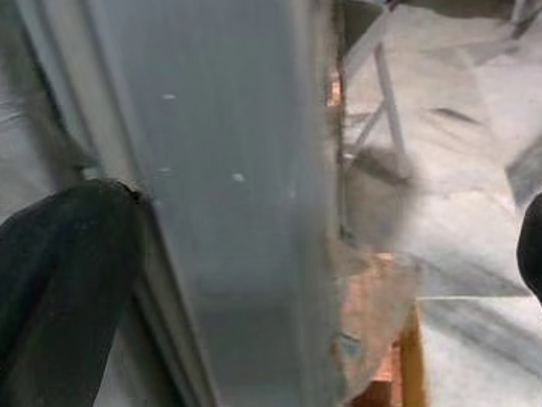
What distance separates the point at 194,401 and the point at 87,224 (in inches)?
3.05

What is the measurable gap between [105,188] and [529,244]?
70 mm

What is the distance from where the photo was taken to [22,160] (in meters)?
0.103

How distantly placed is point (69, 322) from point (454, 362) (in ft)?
3.159

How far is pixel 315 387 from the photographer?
5.65 inches

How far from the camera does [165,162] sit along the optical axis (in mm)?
100

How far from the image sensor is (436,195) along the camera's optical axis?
1.167 m

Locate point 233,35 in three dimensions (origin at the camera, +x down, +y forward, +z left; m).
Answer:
(-0.023, 0.085, 0.005)

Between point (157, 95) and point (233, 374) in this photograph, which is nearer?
point (157, 95)

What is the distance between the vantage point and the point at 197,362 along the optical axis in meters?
0.137

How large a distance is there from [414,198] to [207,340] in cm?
107.7

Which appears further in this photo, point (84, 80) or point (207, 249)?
point (207, 249)

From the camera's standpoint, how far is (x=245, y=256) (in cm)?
11.4

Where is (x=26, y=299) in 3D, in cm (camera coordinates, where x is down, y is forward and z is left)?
(1.0, 6.8, 2.6)

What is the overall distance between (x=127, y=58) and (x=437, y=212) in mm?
1101

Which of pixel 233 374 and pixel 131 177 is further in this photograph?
pixel 233 374

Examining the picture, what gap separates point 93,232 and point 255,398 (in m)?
0.074

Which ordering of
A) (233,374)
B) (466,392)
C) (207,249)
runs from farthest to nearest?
(466,392), (233,374), (207,249)

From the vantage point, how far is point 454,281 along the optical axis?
104.2 centimetres

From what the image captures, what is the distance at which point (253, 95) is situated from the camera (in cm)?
9.2

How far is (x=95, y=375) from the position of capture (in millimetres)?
89

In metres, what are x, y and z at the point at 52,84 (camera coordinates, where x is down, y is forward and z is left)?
(-0.018, 0.095, 0.033)

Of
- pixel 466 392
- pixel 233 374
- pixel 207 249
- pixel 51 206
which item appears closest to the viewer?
pixel 51 206
